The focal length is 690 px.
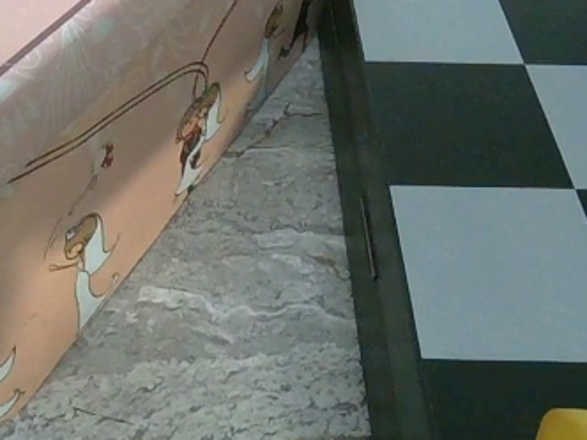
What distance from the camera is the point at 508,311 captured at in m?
0.137

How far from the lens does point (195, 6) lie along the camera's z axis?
0.457ft

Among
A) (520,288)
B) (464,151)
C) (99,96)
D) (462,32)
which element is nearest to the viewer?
(99,96)

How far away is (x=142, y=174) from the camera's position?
0.155 m

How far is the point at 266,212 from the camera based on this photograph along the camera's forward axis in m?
0.194

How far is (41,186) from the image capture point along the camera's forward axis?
0.117 metres

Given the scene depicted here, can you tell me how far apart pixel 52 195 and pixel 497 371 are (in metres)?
0.086

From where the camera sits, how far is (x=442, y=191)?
0.503ft

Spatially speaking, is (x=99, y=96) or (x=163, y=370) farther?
(x=163, y=370)

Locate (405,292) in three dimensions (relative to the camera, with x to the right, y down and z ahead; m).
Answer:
(0.021, 0.014, 0.137)

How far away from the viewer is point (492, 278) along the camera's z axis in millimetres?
141

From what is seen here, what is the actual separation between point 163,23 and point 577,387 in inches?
3.88

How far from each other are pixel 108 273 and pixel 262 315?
0.131 feet

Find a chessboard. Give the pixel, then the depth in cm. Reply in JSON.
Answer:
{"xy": [540, 30], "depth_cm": 19.0}

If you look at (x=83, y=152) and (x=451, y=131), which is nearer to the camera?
(x=83, y=152)

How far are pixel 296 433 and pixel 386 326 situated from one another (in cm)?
3.6

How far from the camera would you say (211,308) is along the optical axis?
6.88 inches

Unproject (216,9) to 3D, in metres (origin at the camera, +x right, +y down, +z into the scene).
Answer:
(-0.017, -0.047, 0.150)
